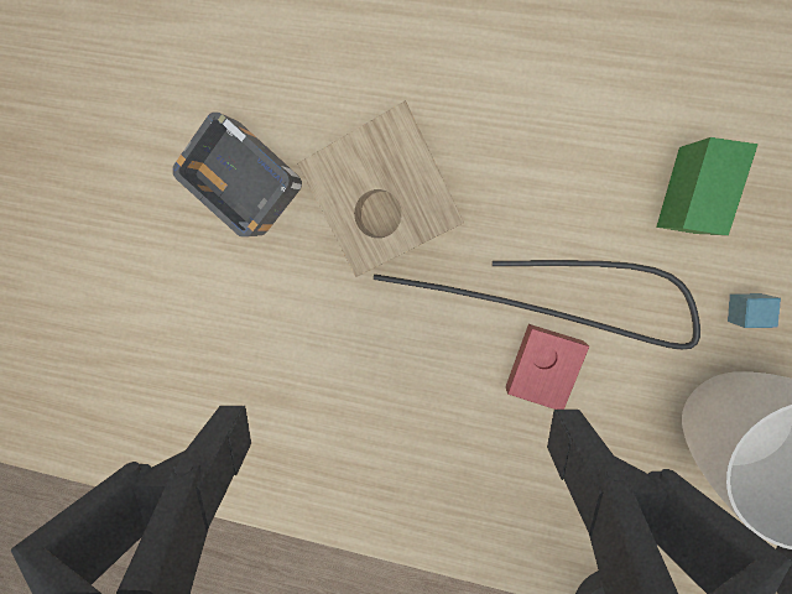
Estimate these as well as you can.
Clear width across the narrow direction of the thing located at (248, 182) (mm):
56 mm
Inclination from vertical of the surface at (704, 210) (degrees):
90 degrees
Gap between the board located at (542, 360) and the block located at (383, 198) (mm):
105 mm
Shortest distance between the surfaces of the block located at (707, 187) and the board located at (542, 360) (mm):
108 mm
